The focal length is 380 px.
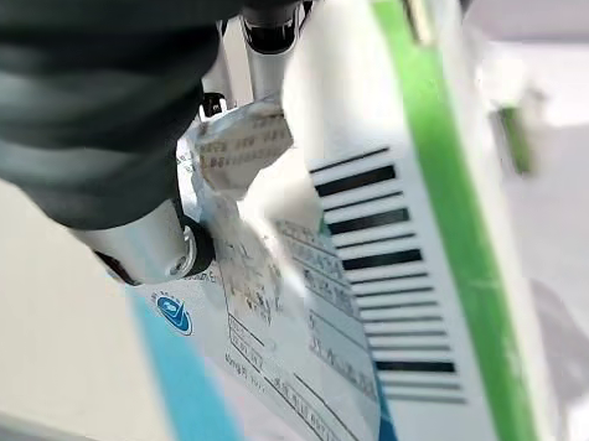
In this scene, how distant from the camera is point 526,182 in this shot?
235mm

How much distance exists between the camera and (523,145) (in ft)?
0.790

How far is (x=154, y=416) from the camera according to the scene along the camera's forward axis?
2.226ft

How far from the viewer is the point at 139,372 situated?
0.625m

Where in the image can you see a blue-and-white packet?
(256, 330)
